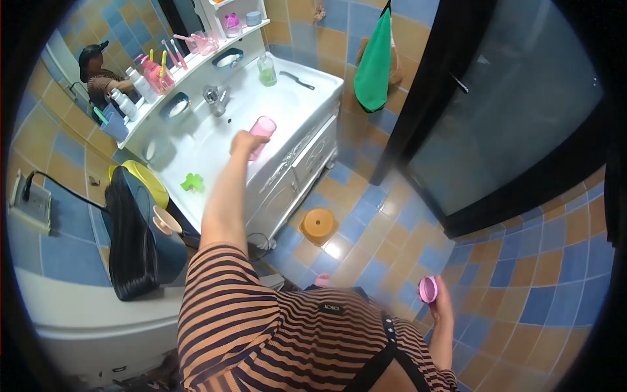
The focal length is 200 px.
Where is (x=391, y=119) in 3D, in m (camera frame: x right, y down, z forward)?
(0.337, -0.336, 0.787)

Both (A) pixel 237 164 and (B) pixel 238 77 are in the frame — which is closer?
(A) pixel 237 164

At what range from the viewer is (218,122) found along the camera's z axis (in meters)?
0.77

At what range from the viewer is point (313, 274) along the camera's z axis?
1.25 m

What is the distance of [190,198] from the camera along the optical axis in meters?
0.63

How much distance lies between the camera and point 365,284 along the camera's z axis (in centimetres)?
119.0

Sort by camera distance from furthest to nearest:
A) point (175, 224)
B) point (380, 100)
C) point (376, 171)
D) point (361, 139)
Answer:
point (376, 171) > point (361, 139) > point (380, 100) > point (175, 224)

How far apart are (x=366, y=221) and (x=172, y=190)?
44.06 inches

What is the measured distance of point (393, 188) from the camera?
4.346 feet

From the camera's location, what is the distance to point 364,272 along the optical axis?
3.936 ft

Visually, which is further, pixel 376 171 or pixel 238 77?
pixel 376 171

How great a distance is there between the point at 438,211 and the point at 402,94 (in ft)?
2.81

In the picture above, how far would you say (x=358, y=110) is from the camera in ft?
3.02

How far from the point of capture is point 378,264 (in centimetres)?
121.9

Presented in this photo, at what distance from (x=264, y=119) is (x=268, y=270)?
0.92m

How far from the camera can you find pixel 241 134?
448 mm

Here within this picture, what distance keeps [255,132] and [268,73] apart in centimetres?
43.2

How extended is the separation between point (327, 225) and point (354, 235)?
0.22 meters

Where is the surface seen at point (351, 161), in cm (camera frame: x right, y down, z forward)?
(26.0, -24.3, 137.6)

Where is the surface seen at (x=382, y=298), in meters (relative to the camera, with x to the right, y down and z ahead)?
(0.447, 0.663, 1.146)

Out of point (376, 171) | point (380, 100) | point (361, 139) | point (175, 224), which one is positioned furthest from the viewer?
point (376, 171)

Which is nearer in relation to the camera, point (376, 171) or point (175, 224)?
point (175, 224)

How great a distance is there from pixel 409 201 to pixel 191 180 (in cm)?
126.9
